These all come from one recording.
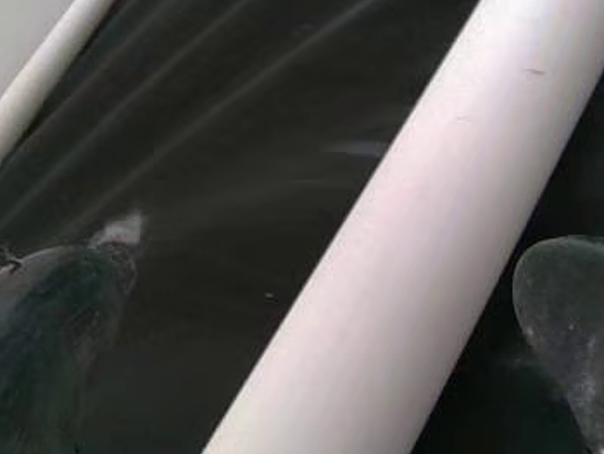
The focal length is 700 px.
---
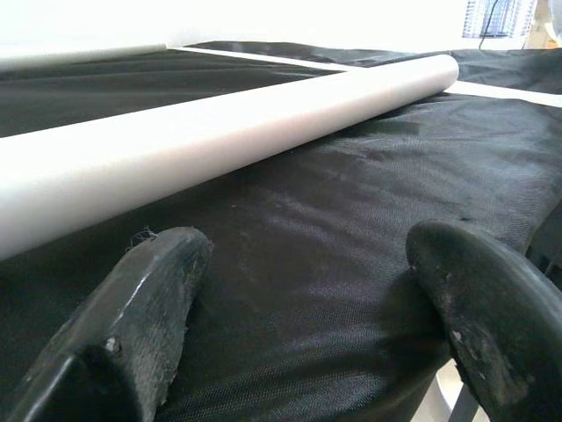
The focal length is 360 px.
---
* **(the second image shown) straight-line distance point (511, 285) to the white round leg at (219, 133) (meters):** 0.096
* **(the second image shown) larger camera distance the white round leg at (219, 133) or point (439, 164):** point (439, 164)
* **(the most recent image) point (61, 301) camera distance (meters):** 0.095
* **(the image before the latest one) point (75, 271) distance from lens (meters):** 0.082
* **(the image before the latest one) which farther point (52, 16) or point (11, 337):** point (52, 16)
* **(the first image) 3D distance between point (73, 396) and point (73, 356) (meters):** 0.005
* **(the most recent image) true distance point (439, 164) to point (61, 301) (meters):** 0.153
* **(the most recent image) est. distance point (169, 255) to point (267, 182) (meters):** 0.079
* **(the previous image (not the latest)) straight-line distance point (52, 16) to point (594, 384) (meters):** 0.723
